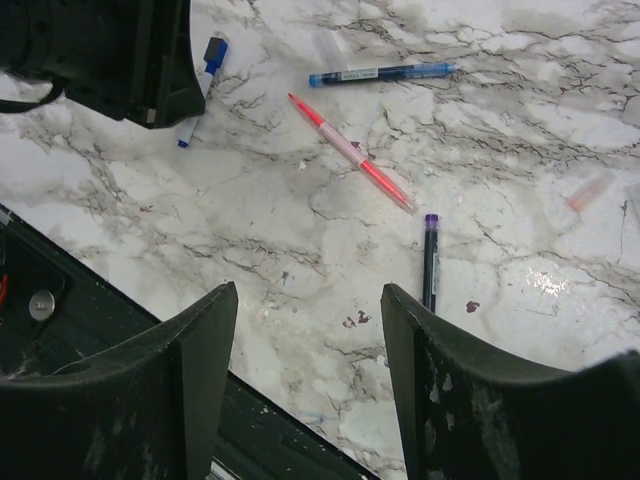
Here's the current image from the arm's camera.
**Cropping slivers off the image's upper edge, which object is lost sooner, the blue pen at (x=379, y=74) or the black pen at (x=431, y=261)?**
the blue pen

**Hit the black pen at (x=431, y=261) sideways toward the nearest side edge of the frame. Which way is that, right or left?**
right

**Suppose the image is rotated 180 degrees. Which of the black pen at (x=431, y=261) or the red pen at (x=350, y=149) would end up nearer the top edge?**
the black pen

